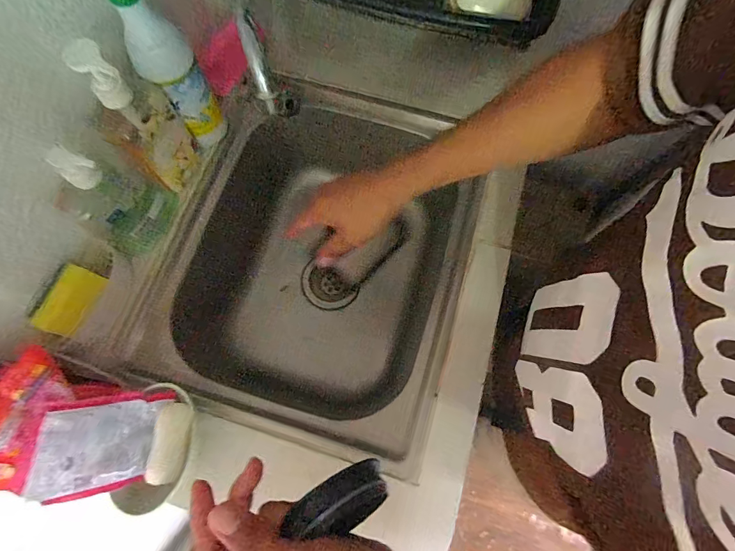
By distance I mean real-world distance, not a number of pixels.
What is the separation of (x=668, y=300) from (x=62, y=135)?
524 mm

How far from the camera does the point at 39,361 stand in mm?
339

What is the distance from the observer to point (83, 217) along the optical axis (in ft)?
1.35

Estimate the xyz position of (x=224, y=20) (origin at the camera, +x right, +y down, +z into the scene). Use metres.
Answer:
(-0.209, -0.371, 0.546)

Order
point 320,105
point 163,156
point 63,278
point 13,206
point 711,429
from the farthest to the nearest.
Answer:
point 320,105 → point 163,156 → point 63,278 → point 13,206 → point 711,429

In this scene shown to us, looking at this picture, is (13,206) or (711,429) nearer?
(711,429)

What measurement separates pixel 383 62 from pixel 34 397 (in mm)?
604

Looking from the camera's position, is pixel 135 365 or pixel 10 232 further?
pixel 135 365

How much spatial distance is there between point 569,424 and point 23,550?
3.785ft

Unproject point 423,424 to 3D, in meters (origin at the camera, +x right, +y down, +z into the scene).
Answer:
(0.070, 0.185, 0.466)

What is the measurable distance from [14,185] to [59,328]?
0.16 meters

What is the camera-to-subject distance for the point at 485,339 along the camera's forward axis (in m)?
0.51

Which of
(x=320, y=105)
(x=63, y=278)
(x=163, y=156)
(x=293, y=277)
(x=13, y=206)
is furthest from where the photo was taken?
(x=293, y=277)

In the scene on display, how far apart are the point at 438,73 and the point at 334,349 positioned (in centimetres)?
48.8

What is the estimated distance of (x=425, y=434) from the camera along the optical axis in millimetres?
460

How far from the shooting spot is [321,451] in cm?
43.7

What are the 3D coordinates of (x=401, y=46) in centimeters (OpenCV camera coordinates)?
(5.2, -34.7, 56.7)

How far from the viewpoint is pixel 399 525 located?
0.40 m

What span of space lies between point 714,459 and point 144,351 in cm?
53.2

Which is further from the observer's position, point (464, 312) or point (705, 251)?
point (464, 312)

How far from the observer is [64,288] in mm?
438

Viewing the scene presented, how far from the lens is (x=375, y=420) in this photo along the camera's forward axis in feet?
1.53

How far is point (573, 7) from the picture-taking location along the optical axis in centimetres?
46.1
